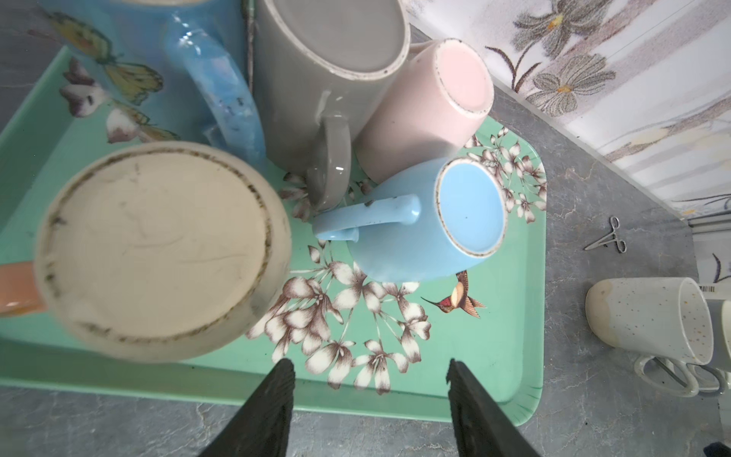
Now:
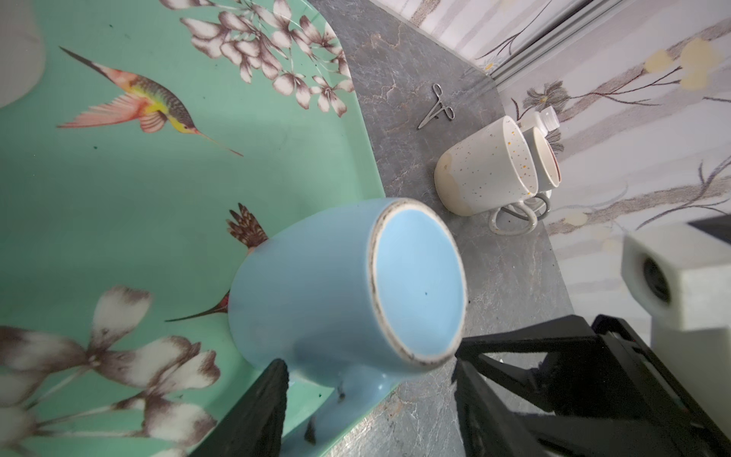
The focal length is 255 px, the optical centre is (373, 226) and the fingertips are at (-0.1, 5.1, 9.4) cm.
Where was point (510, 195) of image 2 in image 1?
[670, 349]
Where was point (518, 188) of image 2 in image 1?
[682, 347]
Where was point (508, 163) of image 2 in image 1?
[677, 319]
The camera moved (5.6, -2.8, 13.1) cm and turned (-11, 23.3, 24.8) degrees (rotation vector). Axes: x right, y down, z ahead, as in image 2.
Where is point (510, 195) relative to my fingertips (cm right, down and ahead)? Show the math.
In image 1: (670, 349)
Lens distortion: small
Without the rotation = (670, 349) rotated by (11, -23.3, -24.8) degrees = (502, 194)
Shift in x = 502 − 510 = -8 px, too small to triangulate
Depth by eye ≈ 27.5 cm
Right of the camera ≈ 14.7 cm
Down from the camera ≈ -3.0 cm
Offset = (right, down, depth) − fingertips = (14.7, -3.0, 27.5) − (-0.1, 5.1, 9.4) = (14.8, -8.1, 18.1) cm
Would the fingertips close on that exact spot? no
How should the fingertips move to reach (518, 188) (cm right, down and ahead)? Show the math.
In image 1: (682, 347)
Lens distortion: small, but non-square pixels can throw off triangulation
Depth by eye ≈ 26.3 cm
Right of the camera ≈ 14.9 cm
Down from the camera ≈ -3.6 cm
Offset = (right, down, depth) − fingertips = (14.9, -3.6, 26.3) − (-0.1, 5.1, 9.4) = (15.0, -8.7, 16.9) cm
Would the fingertips close on that exact spot? no
